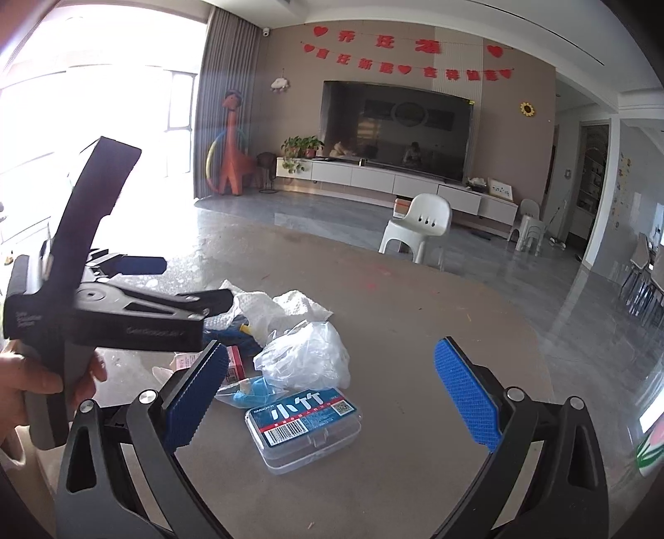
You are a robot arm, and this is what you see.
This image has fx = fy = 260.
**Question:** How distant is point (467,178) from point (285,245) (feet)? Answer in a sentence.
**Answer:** The distance is about 8.1 feet.

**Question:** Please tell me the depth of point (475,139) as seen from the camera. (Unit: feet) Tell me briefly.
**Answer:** About 7.0 feet.

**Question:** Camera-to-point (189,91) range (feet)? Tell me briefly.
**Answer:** Somewhere near 10.7 feet.

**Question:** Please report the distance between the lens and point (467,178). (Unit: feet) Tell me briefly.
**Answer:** 7.4 feet from the camera.

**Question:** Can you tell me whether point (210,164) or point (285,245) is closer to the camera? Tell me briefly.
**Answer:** Looks like point (285,245).

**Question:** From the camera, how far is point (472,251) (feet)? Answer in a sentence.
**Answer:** The depth is 6.3 feet.

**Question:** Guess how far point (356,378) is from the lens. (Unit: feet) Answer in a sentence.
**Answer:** I'd say 0.9 feet.

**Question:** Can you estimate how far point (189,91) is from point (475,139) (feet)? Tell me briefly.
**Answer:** Looks like 15.5 feet.

